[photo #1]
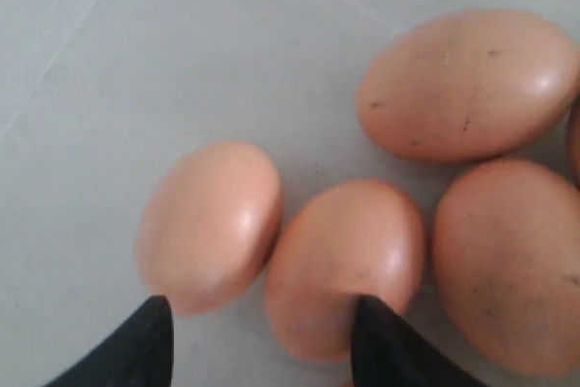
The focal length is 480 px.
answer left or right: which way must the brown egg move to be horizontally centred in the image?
left
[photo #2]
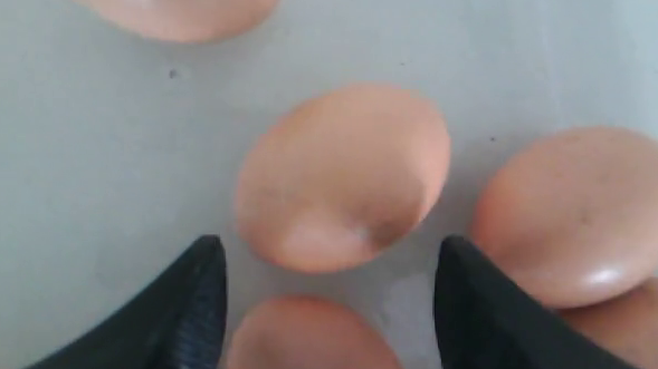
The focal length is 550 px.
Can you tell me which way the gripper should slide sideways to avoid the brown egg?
left
